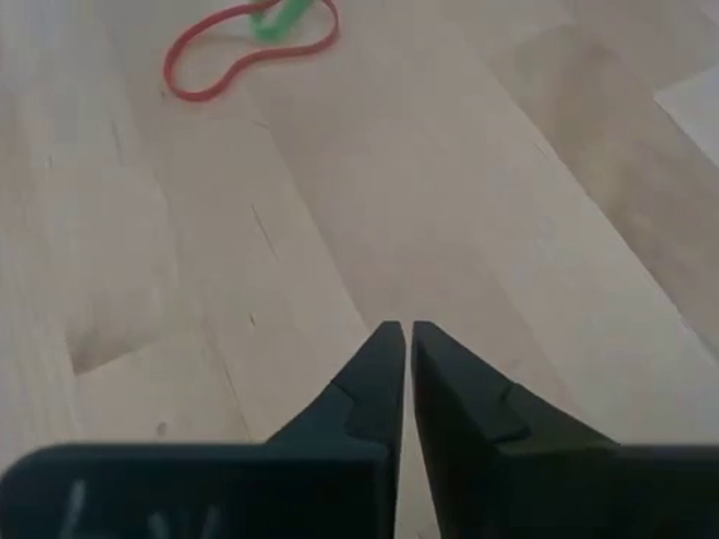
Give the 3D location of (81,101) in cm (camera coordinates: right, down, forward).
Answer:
(-12.2, -7.4, 21.4)

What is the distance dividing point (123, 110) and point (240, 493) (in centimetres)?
21.7

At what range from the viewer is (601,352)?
15.3 centimetres

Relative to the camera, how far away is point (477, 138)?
19.1 cm

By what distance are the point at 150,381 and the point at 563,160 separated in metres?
0.17

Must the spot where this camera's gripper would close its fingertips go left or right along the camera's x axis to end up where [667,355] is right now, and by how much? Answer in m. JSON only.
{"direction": "right", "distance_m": 0.085}

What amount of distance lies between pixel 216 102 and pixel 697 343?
201 mm

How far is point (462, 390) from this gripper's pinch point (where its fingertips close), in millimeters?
35

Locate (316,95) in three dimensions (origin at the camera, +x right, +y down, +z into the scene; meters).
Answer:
(-0.018, -0.074, 0.206)

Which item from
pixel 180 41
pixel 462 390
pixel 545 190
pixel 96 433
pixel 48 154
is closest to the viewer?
pixel 462 390

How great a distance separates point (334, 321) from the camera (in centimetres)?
16.4

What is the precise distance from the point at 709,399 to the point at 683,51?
0.14 m

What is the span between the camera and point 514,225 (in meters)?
0.17

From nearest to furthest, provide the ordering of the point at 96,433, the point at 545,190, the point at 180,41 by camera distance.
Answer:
the point at 96,433, the point at 545,190, the point at 180,41

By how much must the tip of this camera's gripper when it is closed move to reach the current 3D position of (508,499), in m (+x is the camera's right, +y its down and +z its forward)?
(0.006, 0.009, -0.051)

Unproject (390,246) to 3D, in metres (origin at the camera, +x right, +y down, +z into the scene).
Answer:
(0.011, -0.008, 0.174)

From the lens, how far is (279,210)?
18.4cm

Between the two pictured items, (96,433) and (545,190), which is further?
(545,190)

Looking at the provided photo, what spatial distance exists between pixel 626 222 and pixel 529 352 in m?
0.06

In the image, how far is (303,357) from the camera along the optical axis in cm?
16.0

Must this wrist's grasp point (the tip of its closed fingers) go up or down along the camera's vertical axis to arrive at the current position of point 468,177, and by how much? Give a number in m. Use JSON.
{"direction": "up", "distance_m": 0.054}

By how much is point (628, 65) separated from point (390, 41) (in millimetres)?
101

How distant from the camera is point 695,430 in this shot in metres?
0.14

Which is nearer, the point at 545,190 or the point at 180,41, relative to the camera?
the point at 545,190

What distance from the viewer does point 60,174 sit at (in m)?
0.20

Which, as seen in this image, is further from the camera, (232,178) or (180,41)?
(180,41)

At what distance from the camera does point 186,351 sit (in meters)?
0.16
